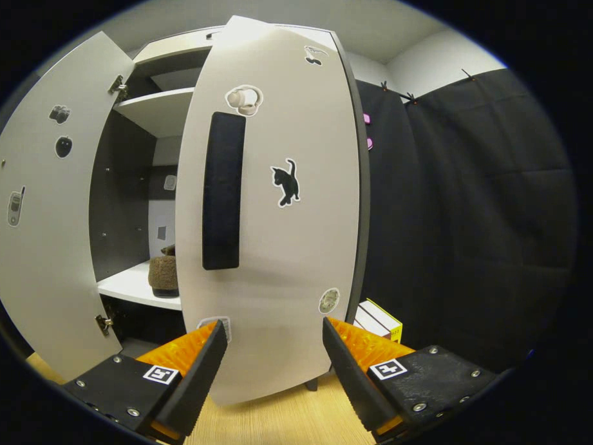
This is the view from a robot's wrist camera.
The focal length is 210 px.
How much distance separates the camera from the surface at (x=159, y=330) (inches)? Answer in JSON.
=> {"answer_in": 16.5}
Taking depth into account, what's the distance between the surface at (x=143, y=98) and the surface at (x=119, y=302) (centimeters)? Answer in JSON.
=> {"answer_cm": 56.4}
